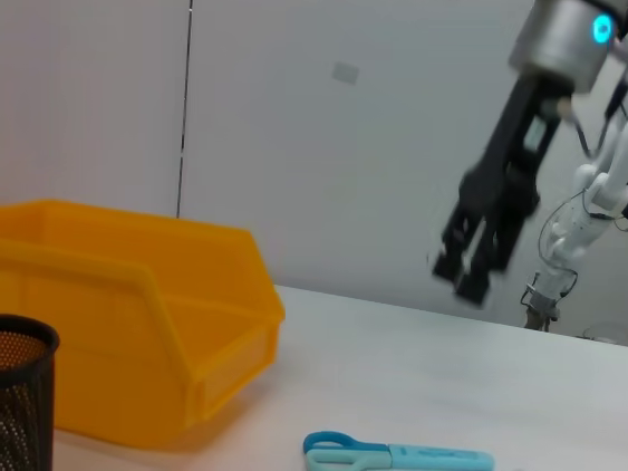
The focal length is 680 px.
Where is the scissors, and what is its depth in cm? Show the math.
Pixel: (390, 454)
Opposite edges: (302, 450), (479, 450)
Size in the image = 479 - 302 = 177 px
Real size ≈ 11.8 cm
Distance = focal length · real size / size in the image = 680 · 11.8 / 177 = 45.3 cm
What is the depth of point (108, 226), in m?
0.537
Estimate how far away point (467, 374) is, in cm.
60.2
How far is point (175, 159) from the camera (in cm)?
84.5
